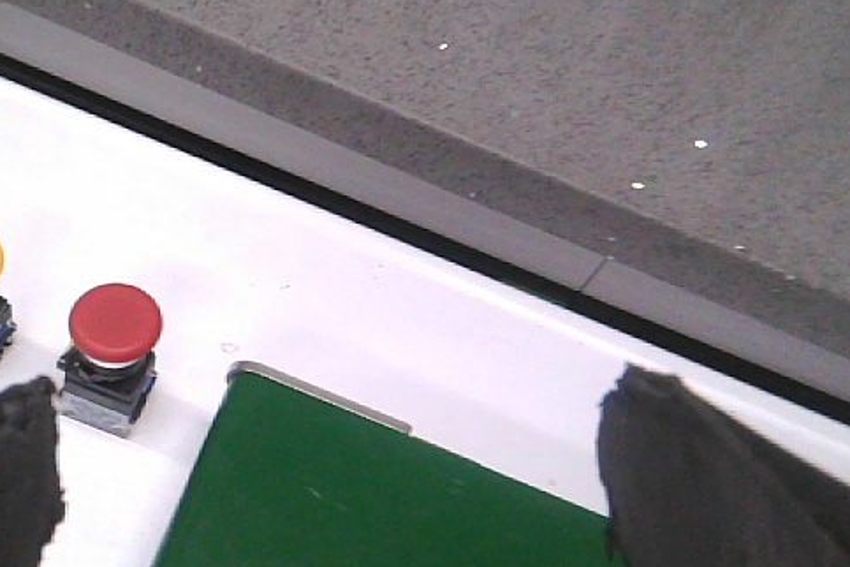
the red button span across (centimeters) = 4
